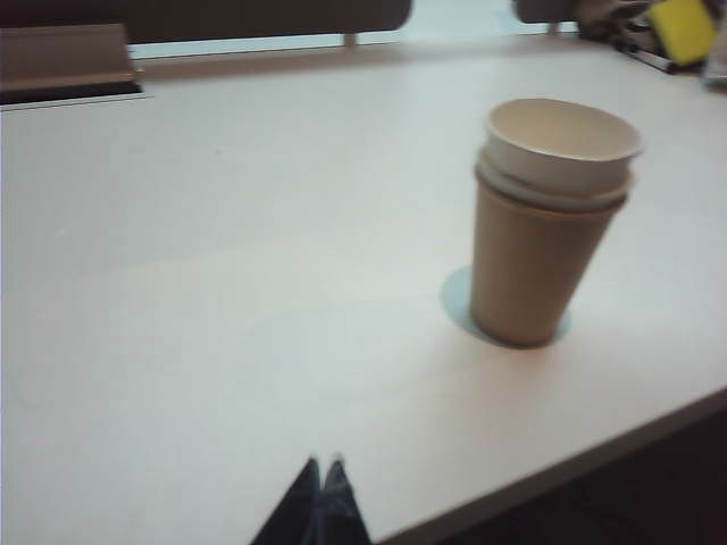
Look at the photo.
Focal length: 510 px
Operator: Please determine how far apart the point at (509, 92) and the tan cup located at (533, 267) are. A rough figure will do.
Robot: 48 cm
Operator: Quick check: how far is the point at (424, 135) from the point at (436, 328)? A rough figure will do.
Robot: 29 cm
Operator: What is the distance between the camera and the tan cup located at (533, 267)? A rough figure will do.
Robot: 26 cm
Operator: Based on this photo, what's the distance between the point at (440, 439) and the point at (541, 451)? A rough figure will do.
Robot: 5 cm
